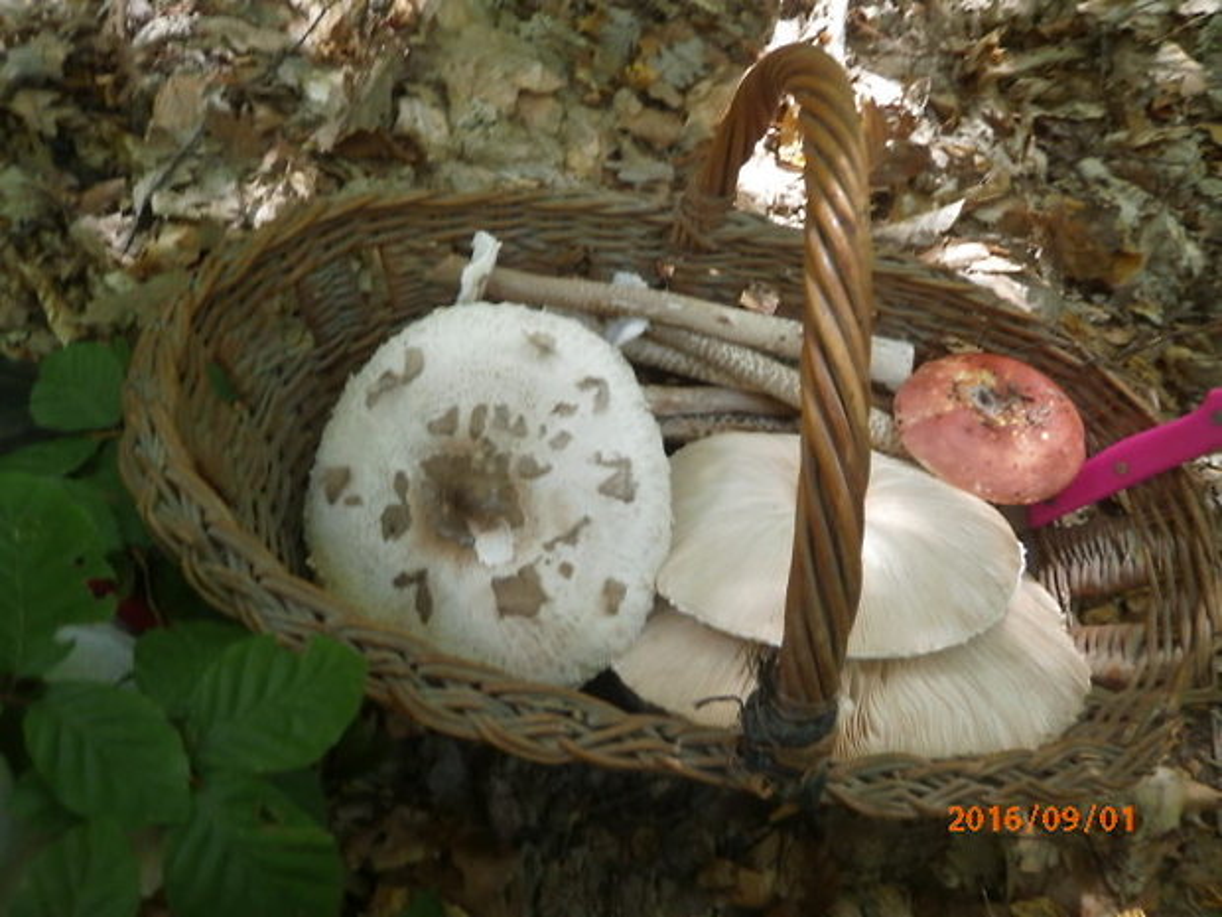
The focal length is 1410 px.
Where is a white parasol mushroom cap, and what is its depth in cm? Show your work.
Location: (891, 691)
Endpoints: (615, 671), (1088, 687)
Apparent size = sqrt((1088 - 615)**2 + (687 - 671)**2) = 473 px
Actual size ~ 19.6 cm
Distance = focal length * actual size / apparent size = 1410 * 19.6 / 473 = 58.4 cm
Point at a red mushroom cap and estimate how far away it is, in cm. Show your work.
Location: (992, 426)
Endpoints: (897, 391), (1085, 460)
Apparent size = sqrt((1085 - 897)**2 + (460 - 391)**2) = 200 px
Actual size ~ 9.5 cm
Distance = focal length * actual size / apparent size = 1410 * 9.5 / 200 = 67.0 cm
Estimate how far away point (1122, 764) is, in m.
0.556
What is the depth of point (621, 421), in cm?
61.0
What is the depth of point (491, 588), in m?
0.591
